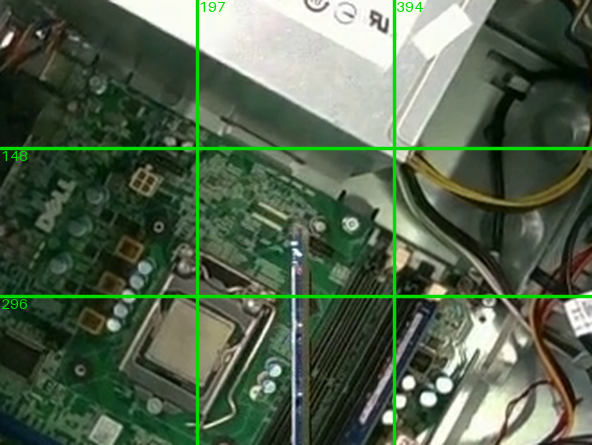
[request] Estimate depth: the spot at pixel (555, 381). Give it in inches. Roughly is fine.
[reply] 12 in
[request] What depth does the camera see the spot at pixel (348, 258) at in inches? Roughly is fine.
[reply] 13 in
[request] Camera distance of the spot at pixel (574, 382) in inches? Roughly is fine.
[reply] 13 in
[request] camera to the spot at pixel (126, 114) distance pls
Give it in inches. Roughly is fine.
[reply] 13 in
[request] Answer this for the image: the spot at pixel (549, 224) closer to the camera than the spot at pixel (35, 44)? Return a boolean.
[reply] false
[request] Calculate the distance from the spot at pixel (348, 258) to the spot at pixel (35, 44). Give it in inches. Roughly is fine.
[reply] 6 in
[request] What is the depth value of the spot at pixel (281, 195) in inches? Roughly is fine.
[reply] 13 in
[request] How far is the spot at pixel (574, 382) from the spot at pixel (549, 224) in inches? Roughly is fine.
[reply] 3 in
